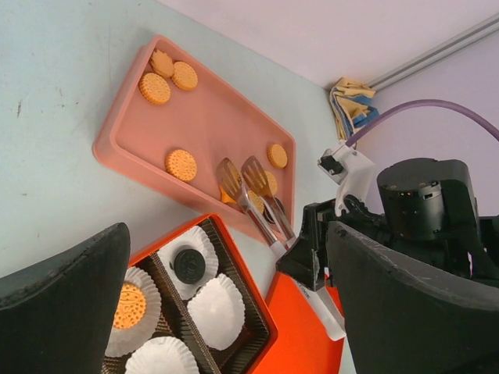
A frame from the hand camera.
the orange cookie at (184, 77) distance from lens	0.530 metres
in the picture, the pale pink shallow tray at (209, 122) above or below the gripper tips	above
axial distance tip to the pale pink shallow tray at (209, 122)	0.355 metres
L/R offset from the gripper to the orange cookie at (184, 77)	0.071 metres to the left
